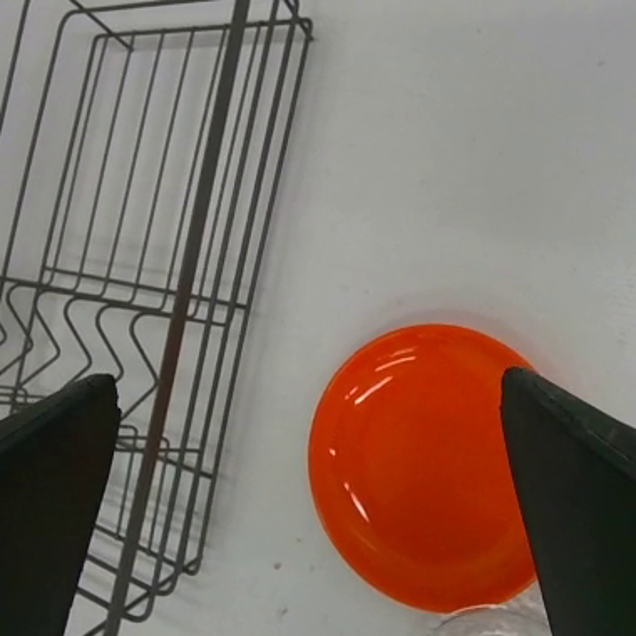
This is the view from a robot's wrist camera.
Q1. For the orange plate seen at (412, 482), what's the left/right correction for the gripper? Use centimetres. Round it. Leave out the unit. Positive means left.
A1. -5

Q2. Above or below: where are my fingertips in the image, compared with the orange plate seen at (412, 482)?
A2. above

